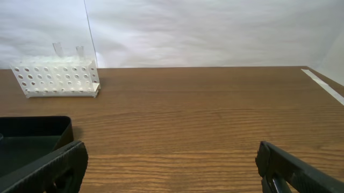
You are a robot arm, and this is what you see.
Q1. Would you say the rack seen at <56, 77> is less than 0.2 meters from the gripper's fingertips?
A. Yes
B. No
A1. B.

